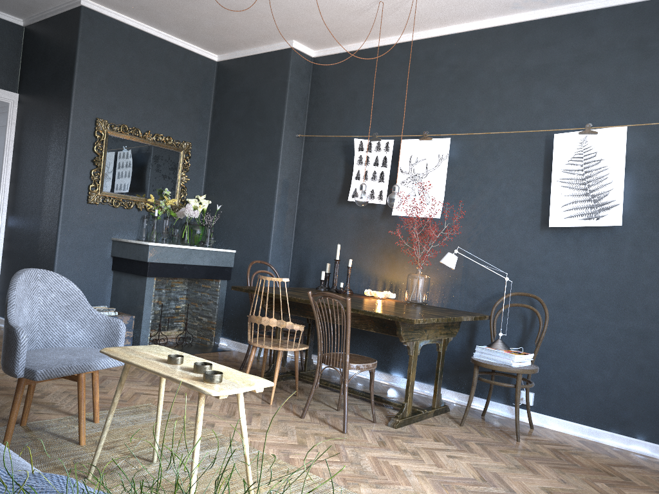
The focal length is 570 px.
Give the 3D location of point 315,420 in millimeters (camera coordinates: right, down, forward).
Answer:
(-86, 1030, 3564)

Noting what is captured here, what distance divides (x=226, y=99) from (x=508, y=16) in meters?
2.92

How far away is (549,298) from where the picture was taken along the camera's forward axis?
4064 mm

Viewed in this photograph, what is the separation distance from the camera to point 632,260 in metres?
3.75

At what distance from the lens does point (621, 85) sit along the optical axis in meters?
3.85

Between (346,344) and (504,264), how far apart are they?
5.14 feet

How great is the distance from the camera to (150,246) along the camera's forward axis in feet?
16.3

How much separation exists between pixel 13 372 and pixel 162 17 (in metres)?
3.75

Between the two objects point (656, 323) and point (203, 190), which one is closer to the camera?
point (656, 323)

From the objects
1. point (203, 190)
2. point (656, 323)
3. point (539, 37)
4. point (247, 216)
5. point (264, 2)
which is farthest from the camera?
point (203, 190)

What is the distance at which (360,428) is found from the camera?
11.5 ft

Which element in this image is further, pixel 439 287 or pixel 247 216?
pixel 247 216

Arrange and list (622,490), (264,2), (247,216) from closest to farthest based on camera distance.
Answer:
1. (622,490)
2. (264,2)
3. (247,216)

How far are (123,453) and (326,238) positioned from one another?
3048mm

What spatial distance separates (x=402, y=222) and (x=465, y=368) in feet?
4.31

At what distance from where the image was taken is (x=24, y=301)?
2.83m

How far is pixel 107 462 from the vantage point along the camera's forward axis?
102 inches

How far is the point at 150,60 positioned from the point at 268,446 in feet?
13.3

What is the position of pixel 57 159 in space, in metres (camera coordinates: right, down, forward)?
(-2.40, -0.85, 5.03)

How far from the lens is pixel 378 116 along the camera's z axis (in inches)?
200

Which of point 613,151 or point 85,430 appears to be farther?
point 613,151

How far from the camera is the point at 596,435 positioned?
379 cm

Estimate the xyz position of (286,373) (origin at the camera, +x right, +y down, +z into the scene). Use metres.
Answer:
(-0.35, 0.94, 4.59)
